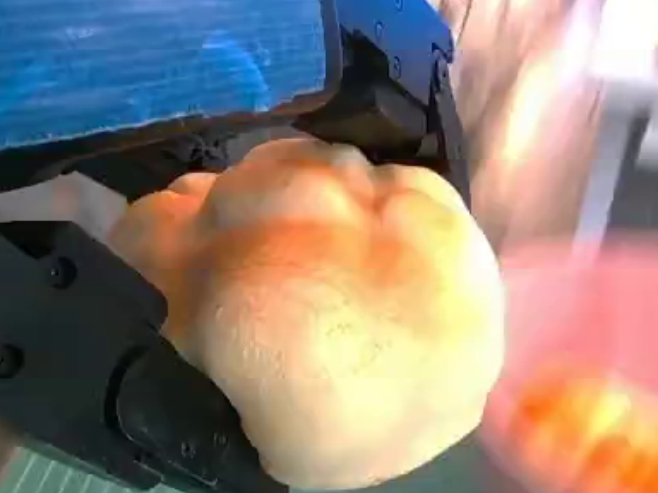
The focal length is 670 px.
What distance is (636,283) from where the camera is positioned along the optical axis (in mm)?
321

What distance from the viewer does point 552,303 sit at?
0.317 meters

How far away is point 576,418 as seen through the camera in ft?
0.843

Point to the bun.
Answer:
(336, 308)

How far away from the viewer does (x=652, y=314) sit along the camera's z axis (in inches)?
12.70

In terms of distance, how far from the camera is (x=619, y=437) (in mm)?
247

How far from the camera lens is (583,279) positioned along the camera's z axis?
1.051 ft

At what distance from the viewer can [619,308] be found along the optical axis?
0.324m

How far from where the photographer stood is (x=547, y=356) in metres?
0.312
